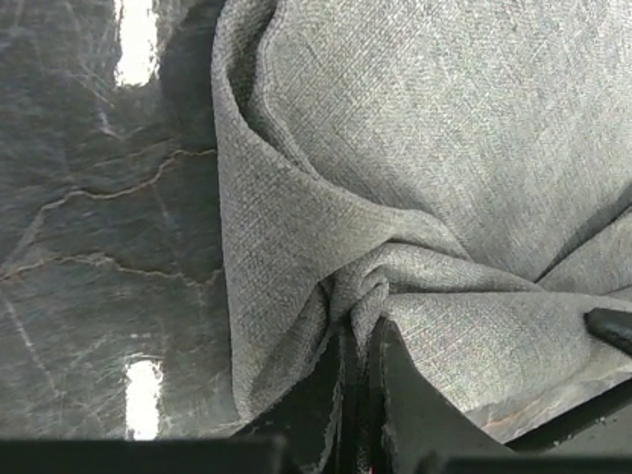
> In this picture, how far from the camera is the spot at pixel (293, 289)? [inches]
Roughly 5 inches.
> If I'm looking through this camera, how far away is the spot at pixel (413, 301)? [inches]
The camera is 6 inches from the spot at pixel (413, 301).
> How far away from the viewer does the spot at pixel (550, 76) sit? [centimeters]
Its depth is about 17 centimeters.
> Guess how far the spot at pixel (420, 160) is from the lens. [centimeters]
That's 15 centimeters.
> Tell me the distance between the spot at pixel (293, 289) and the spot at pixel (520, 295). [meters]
0.08 meters
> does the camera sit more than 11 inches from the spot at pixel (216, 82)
No.
